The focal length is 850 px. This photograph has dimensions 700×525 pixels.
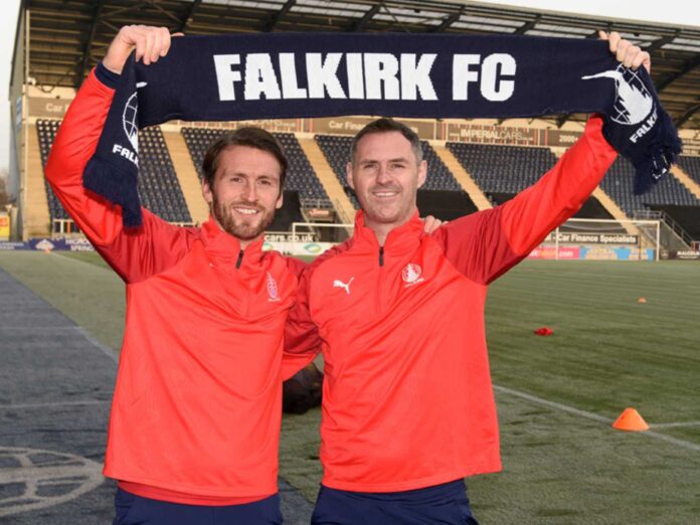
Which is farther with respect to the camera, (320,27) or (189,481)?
(320,27)

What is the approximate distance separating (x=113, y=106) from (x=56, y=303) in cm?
1344

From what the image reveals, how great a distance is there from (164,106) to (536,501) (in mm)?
2774

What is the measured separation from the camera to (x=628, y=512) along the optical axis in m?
4.26

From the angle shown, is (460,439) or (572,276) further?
(572,276)

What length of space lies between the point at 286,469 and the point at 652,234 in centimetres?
4445

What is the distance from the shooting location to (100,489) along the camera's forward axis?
452 centimetres

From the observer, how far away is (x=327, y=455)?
9.05 ft

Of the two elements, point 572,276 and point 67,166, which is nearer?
point 67,166

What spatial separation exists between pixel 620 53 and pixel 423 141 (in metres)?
49.2

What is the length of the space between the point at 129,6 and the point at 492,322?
28779mm

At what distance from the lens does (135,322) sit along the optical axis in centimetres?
272

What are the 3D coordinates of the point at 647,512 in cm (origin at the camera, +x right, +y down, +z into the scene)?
(150, 126, 426)

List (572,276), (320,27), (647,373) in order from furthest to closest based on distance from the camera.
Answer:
(320,27), (572,276), (647,373)

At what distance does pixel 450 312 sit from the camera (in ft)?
9.27

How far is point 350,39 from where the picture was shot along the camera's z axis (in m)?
3.27

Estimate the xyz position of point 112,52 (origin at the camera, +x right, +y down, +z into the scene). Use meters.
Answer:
(-0.73, -0.65, 2.60)

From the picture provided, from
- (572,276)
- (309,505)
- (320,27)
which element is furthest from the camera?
(320,27)

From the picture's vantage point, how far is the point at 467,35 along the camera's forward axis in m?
3.25

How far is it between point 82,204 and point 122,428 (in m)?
0.71

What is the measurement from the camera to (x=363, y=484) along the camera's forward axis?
2.69 meters

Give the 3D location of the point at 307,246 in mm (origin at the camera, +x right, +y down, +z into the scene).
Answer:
(-2010, -733, 39781)

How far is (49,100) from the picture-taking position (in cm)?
4403
